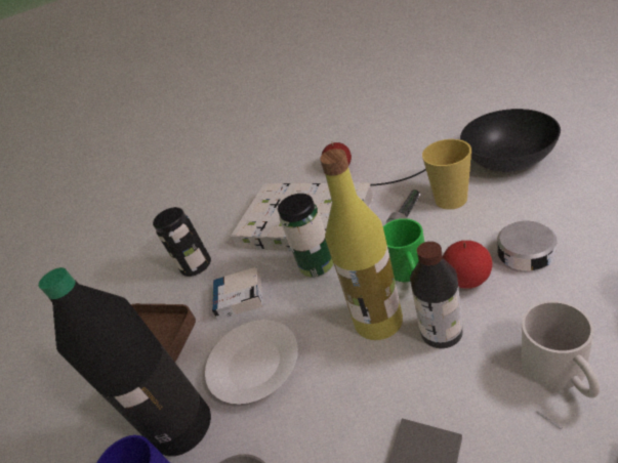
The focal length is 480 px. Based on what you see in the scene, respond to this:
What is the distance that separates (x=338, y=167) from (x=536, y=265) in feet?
1.23

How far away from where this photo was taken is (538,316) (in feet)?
2.00

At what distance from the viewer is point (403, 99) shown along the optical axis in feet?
4.10

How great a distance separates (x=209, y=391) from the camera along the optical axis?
0.73 meters

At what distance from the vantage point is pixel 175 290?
0.92m

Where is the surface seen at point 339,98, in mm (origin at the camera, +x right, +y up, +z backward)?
(86, 371, -1353)

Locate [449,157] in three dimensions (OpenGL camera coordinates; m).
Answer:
(0.258, 0.137, -0.885)

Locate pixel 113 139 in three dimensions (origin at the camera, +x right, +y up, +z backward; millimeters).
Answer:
(-625, 294, -1562)

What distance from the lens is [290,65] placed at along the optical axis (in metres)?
1.65

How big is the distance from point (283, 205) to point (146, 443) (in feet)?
1.28

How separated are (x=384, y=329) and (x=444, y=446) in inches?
7.08

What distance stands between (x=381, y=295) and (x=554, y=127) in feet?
1.71

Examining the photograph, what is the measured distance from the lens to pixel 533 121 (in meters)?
0.95

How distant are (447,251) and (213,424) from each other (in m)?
0.42

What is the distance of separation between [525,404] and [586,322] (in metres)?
0.12

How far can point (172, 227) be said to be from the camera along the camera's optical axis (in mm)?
862

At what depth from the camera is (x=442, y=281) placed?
23.56 inches

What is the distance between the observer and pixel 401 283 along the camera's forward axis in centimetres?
78.5
